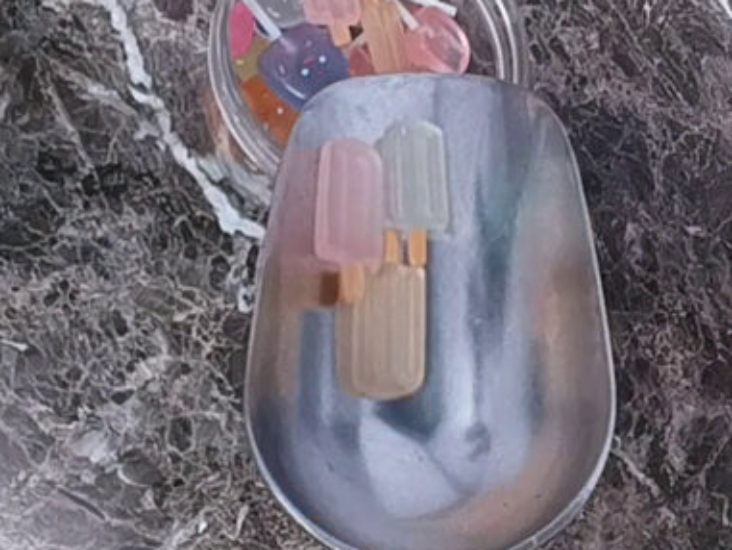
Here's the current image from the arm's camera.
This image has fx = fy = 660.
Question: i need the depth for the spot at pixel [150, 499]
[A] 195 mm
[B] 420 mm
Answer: A

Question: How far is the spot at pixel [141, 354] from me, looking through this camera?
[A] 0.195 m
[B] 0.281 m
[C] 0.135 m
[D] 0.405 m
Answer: A

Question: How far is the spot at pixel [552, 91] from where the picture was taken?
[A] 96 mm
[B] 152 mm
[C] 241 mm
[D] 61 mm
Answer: C

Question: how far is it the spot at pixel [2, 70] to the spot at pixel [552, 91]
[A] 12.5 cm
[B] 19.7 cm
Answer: B

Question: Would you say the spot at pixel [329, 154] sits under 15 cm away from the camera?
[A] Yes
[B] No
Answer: A

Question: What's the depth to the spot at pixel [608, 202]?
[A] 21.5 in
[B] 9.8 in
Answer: B

